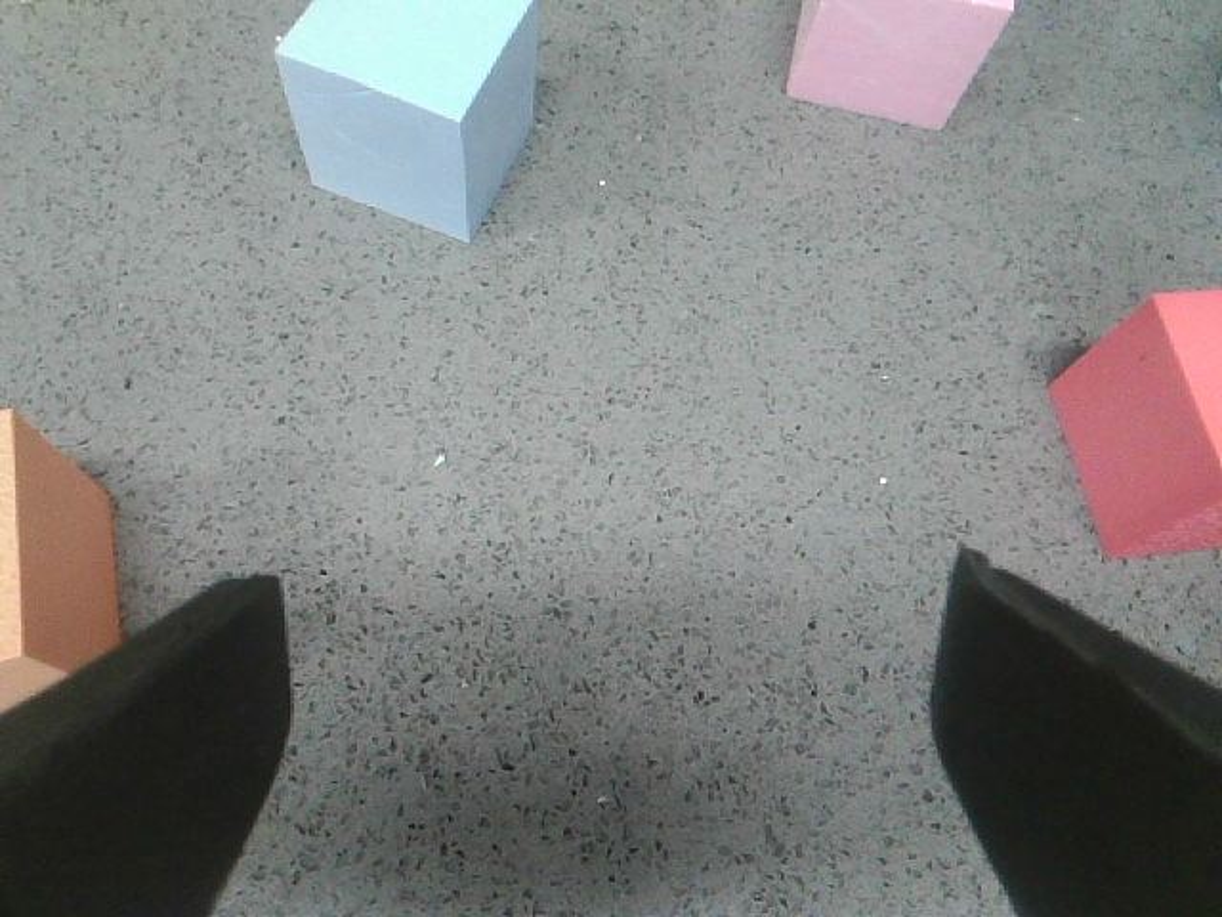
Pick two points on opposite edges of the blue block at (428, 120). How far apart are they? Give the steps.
True size: about 8.3 cm
Edge pixels: (293, 120), (531, 120)
Apparent size = 531 - 293 = 238 px
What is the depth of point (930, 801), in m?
0.26
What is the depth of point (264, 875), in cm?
24.0
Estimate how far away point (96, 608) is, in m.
0.25
